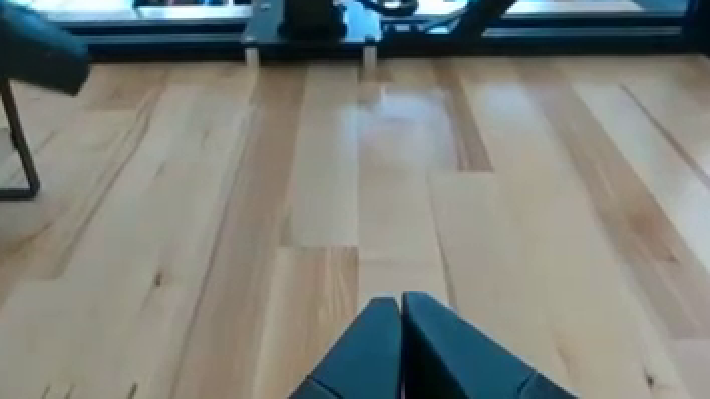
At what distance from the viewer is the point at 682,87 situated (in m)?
0.54

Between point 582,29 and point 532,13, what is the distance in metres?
0.06

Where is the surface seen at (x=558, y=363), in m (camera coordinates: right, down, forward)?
(0.087, 0.070, 0.279)

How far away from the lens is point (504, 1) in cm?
57.6

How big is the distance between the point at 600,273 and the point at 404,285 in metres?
0.10

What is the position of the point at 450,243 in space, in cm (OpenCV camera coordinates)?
(5.1, 2.4, 35.4)

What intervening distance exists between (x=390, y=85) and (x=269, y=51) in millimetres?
117

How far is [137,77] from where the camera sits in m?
0.56

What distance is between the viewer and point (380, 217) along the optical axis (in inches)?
14.79

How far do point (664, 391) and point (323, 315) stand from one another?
148 mm

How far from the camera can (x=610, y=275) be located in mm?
330

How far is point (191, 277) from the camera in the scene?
1.079 feet

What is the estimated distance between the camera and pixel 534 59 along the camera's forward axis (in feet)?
1.95

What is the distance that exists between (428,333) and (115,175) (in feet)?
1.22

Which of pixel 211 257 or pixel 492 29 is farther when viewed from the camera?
pixel 492 29

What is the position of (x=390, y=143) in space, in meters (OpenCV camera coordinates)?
(0.024, -0.039, 0.456)

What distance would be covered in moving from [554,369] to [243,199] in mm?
206

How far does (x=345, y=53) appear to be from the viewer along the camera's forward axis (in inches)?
23.16

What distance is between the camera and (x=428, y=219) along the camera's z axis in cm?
37.4

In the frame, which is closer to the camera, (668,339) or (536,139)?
(668,339)

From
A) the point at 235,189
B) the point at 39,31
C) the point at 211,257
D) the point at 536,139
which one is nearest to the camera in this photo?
the point at 39,31

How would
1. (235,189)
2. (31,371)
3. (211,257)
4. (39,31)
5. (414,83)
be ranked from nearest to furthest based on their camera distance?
(39,31), (31,371), (211,257), (235,189), (414,83)

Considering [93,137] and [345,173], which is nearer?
[345,173]
